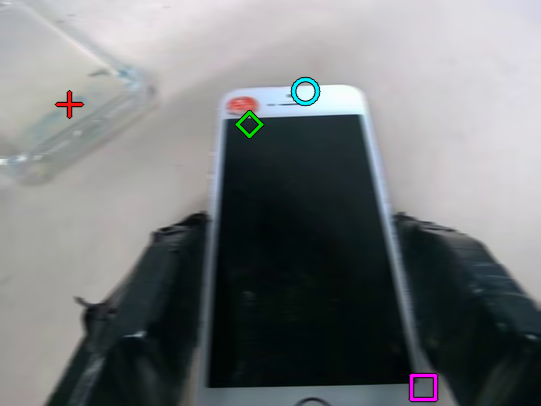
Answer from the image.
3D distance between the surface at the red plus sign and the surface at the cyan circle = 9.7 cm
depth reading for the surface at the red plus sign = 13.7 cm
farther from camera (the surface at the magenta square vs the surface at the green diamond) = the surface at the green diamond
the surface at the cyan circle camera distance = 12.9 cm
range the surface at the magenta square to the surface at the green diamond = 9.4 cm
